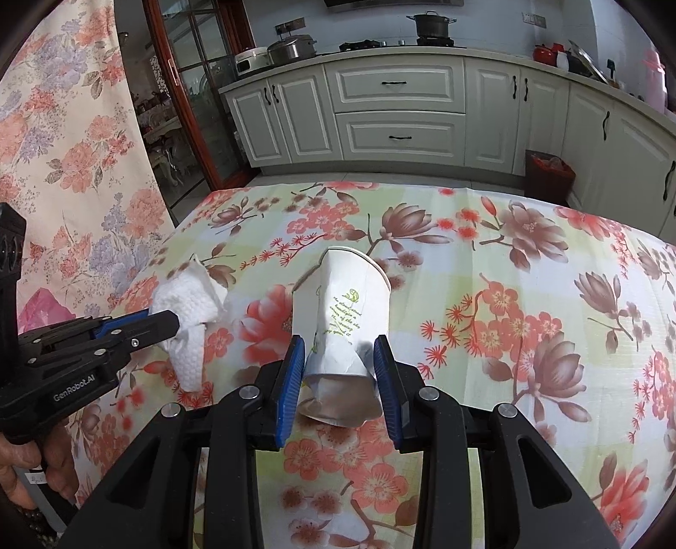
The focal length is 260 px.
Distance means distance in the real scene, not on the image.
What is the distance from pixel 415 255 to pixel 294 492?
185 mm

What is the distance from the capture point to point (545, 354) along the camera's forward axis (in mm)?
123

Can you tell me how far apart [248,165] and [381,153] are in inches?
44.29

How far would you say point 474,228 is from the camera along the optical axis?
208mm

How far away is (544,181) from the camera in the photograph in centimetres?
91.0

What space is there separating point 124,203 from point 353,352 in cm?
64.4

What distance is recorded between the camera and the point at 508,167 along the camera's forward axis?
115.7 centimetres

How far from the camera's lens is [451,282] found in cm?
17.7

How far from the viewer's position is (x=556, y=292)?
14.8 centimetres

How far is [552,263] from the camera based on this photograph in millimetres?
165

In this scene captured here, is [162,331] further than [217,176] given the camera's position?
No

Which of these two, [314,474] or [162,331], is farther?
[162,331]

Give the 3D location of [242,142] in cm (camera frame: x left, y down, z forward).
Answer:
(69.8, -97.4, 166.3)

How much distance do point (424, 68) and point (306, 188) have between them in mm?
1218

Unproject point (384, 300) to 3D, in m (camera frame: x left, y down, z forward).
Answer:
(-0.027, 0.015, 0.149)

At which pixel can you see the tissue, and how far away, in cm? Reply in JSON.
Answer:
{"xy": [190, 313], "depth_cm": 16.0}

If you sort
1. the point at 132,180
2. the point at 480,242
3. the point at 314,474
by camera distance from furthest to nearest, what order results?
the point at 132,180 → the point at 480,242 → the point at 314,474

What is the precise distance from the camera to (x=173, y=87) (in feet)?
3.701

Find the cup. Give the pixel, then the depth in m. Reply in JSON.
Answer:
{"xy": [343, 322], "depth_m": 0.121}
